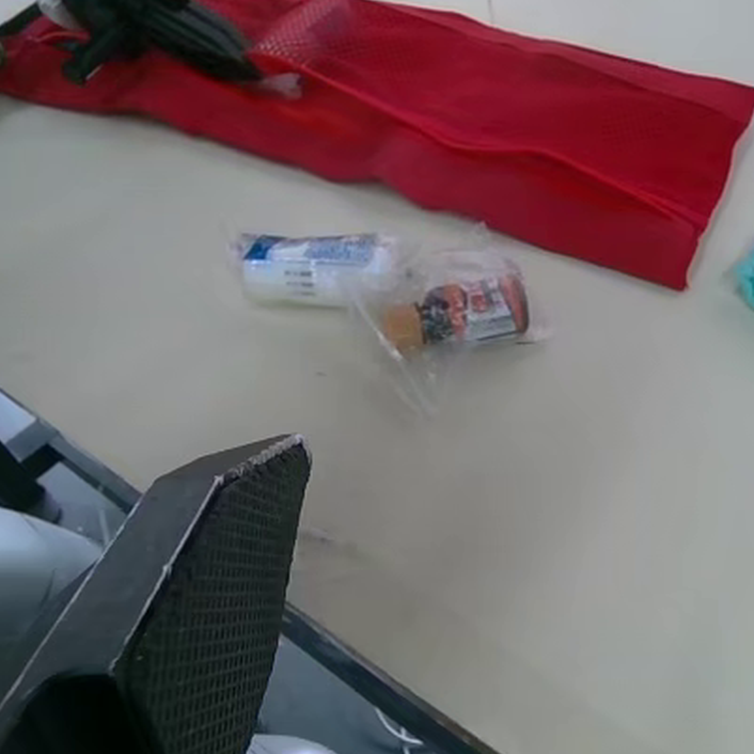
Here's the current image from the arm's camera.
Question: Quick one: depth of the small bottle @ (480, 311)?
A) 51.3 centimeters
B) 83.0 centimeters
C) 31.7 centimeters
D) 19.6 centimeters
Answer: C) 31.7 centimeters

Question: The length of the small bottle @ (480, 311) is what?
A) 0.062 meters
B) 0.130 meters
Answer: A) 0.062 meters

